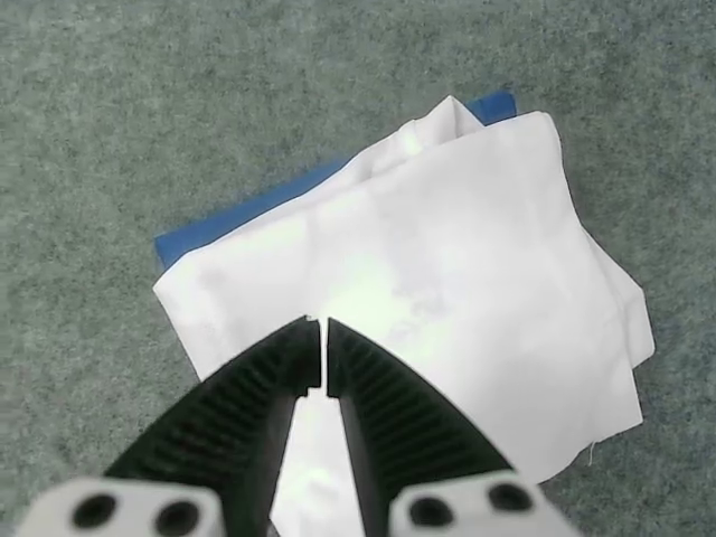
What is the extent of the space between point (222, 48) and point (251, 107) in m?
0.031

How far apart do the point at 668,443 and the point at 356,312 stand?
17.1 cm

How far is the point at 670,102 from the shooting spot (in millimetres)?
243

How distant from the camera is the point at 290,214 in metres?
0.205

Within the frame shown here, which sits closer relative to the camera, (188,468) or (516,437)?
(188,468)

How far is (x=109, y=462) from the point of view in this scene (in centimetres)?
24.6

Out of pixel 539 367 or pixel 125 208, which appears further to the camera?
pixel 125 208

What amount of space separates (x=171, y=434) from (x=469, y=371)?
0.461 ft

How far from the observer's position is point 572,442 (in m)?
0.205

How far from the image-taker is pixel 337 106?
0.243 meters

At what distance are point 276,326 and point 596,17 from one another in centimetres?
20.7

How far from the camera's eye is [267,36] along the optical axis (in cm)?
24.2

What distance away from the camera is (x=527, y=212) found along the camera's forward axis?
0.663ft

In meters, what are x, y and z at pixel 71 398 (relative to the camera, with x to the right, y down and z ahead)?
(-0.135, 0.065, 0.245)

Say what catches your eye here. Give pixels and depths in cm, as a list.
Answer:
- blue shirt [241,212]: 23.1 cm
- white shirt [448,270]: 20.5 cm

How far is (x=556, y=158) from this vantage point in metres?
0.200

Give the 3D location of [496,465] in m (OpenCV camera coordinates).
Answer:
(0.024, 0.034, 0.085)

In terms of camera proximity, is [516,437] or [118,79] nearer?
[516,437]
